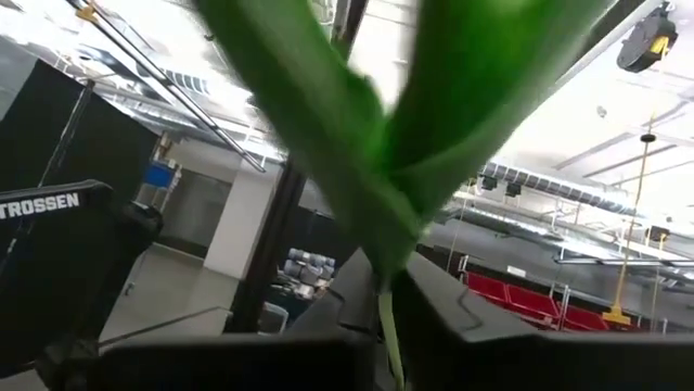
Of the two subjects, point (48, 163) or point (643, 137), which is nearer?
point (48, 163)

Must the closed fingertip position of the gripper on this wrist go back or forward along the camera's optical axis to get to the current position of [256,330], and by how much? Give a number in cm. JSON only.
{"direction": "forward", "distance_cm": 46.4}

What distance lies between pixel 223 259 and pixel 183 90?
2.385 meters

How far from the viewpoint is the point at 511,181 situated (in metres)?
4.432

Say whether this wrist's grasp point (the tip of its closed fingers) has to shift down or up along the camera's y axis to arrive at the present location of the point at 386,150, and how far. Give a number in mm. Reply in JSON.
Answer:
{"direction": "up", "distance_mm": 29}

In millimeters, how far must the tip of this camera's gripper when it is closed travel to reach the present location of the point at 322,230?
4152

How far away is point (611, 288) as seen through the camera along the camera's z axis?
443.6cm

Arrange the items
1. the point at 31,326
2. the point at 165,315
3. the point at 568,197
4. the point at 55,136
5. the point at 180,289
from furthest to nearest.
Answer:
the point at 180,289 > the point at 568,197 > the point at 165,315 > the point at 31,326 > the point at 55,136

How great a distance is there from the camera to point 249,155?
5202 millimetres

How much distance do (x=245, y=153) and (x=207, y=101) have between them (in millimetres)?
891

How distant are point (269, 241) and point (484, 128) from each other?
1.791ft

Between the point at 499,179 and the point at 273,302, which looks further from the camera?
the point at 499,179

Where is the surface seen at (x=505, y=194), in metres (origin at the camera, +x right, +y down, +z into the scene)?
(2.067, -0.031, 4.600)

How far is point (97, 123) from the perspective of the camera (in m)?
2.015

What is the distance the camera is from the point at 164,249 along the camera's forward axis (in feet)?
17.142

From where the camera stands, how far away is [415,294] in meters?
0.079

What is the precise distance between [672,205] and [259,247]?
5085 millimetres

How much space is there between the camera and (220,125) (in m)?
4.916

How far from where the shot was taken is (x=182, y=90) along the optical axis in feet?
14.180

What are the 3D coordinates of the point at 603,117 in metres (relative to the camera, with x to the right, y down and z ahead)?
(2.313, -0.721, 3.151)

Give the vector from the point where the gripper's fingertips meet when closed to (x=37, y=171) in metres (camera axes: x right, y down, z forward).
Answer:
(-1.590, -0.151, 1.648)

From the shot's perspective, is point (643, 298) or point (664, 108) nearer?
point (664, 108)

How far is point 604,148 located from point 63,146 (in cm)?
449.8

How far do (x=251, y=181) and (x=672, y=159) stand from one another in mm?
5028

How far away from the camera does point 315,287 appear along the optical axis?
2677mm

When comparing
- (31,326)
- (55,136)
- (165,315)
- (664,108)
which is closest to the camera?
(55,136)

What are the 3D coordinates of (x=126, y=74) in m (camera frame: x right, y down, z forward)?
(-2.716, -1.497, 4.233)
